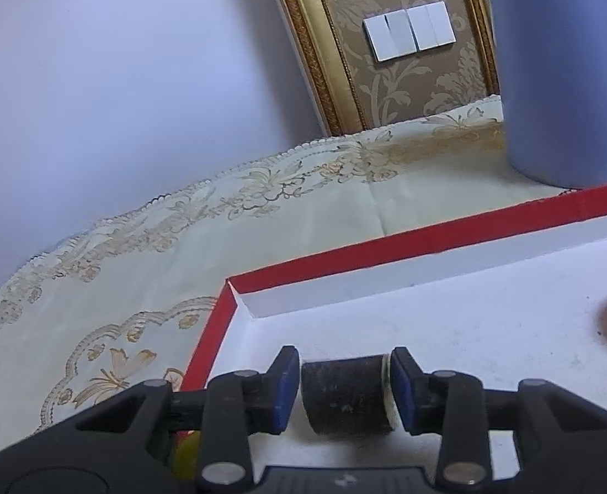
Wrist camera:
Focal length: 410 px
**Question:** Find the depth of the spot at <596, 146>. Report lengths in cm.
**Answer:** 23.3 cm

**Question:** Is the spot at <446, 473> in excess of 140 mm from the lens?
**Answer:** no

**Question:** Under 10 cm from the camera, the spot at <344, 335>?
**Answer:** no

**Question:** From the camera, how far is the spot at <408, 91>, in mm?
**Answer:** 755 mm

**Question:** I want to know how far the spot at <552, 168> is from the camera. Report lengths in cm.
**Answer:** 26.9 cm

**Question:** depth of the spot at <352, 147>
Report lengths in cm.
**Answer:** 49.1 cm

